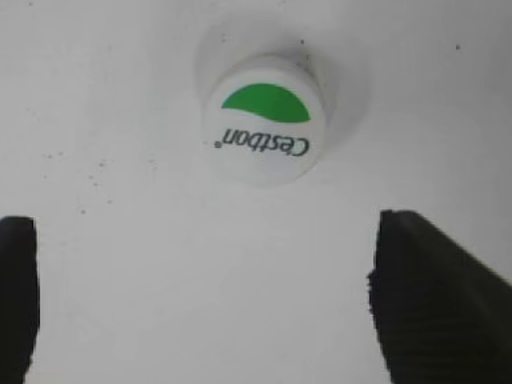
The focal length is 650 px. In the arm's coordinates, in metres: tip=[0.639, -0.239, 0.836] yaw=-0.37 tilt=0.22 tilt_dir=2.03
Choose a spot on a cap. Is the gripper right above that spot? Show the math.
Cap: at (264, 116)
Spot straight below the gripper: (234, 177)
Offset right in the picture ≈ 0.007 m
Offset up in the picture ≈ 0.017 m
Picture right, in the arm's axes = (cos(yaw), sin(yaw)) = (cos(-0.37), sin(-0.37)) = (0.932, -0.362)
Picture up, in the arm's axes = (-sin(yaw), cos(yaw)) = (0.362, 0.932)
Move = offset right * picture right + offset up * picture up = 0.007 * (0.932, -0.362) + 0.017 * (0.362, 0.932) = (0.013, 0.013) m
Target = tip + move = (0.639, -0.239) + (0.013, 0.013) = (0.652, -0.226) m
Distance to move = sqrt(0.013^2 + 0.013^2) = 0.018 m
Lined up (within 0.02 m)? 0.018 < 0.02, so yes
